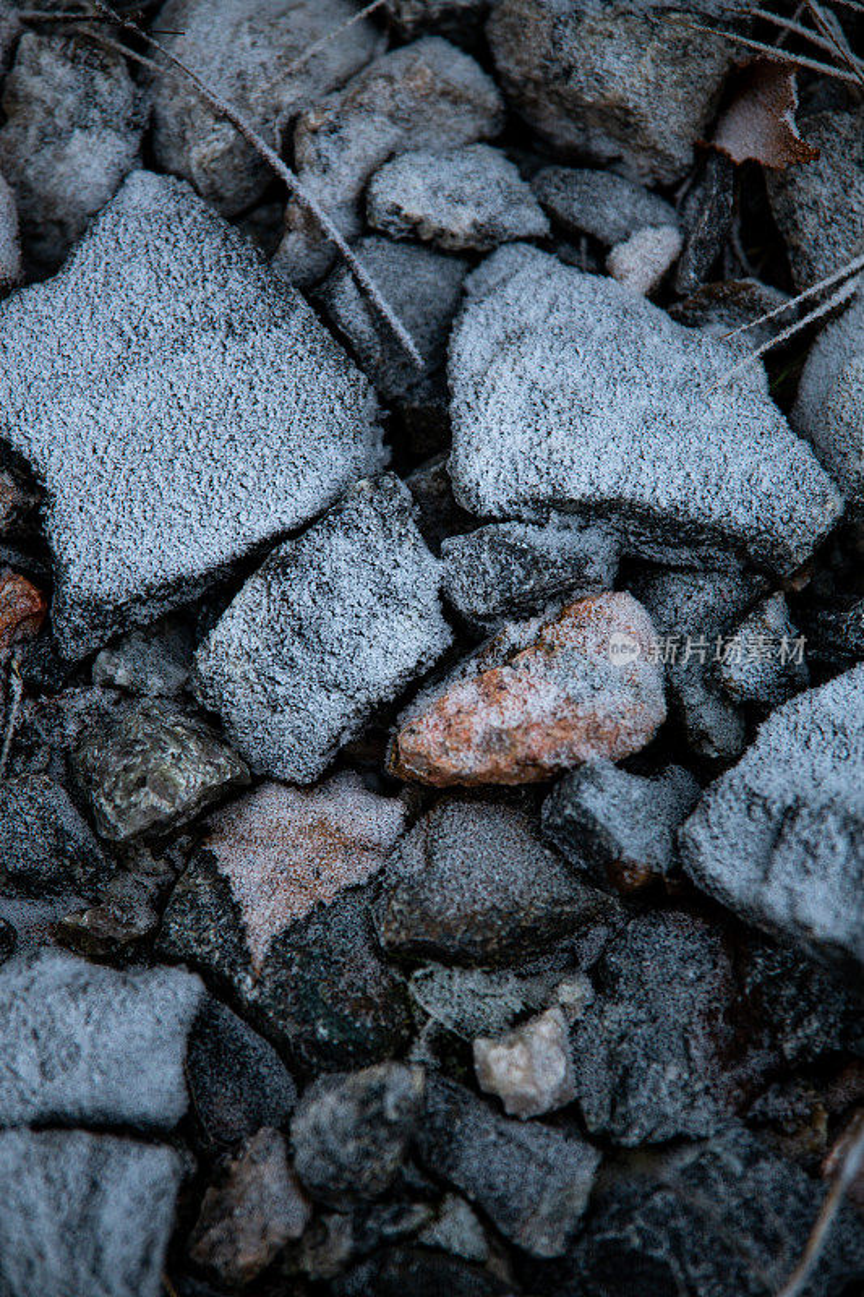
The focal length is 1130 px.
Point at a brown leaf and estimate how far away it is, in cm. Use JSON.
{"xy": [764, 117], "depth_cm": 33.2}
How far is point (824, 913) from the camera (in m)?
0.28
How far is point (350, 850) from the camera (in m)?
0.32
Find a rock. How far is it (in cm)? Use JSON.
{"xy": [621, 419], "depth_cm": 31.6}
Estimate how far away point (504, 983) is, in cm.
30.6
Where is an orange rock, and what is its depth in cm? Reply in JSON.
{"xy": [540, 701], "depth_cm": 30.6}
